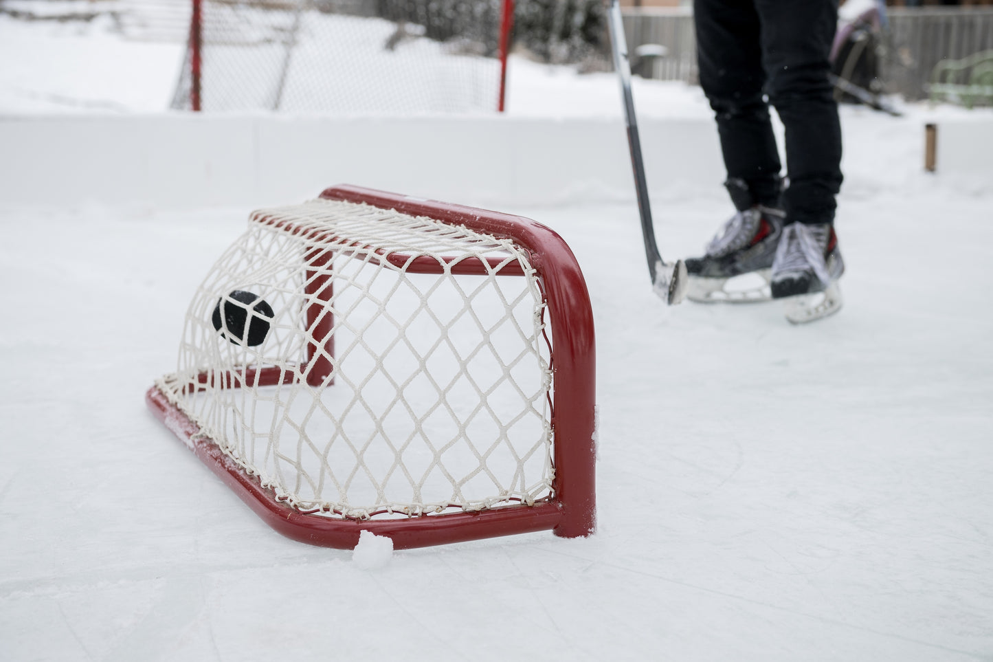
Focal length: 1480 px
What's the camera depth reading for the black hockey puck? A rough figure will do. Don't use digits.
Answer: Two hundred five centimetres.
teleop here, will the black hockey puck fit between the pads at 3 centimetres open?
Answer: No.
